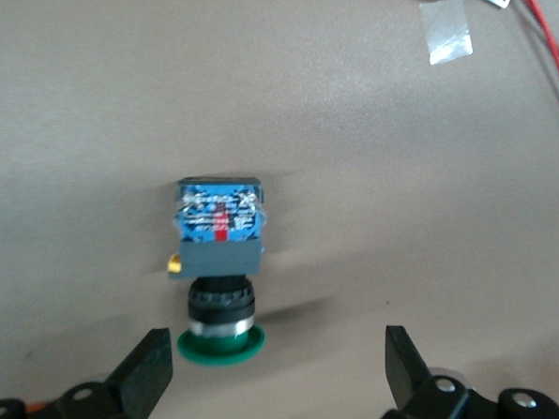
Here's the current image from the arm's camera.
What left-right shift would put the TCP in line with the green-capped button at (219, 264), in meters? left: 0.024 meters
